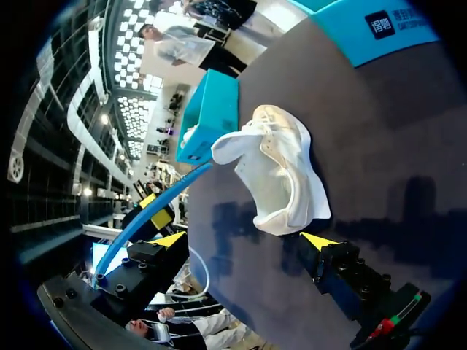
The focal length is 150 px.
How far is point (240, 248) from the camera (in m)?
0.417
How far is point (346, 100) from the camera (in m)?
0.206
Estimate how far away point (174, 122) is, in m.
6.722
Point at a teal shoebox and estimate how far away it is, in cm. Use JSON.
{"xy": [211, 109], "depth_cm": 45.9}
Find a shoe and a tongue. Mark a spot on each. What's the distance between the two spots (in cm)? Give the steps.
Shoe: at (271, 146), depth ≈ 21.6 cm
Tongue: at (229, 147), depth ≈ 22.9 cm
Difference in the image plane ≈ 6.2 cm
Depth difference = 22.9 − 21.6 = 1.3 cm
Distance = √(difference in the image plane² + depth difference²) = √(6.2² + 1.3²) = 6.3 cm
